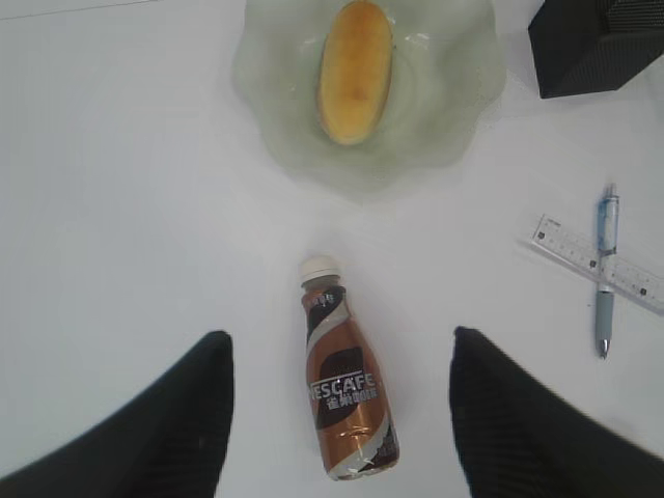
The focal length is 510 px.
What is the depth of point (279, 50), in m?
0.445
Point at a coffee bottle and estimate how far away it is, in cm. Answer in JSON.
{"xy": [349, 393], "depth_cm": 37.0}
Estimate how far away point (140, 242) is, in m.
0.446
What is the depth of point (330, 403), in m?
0.371
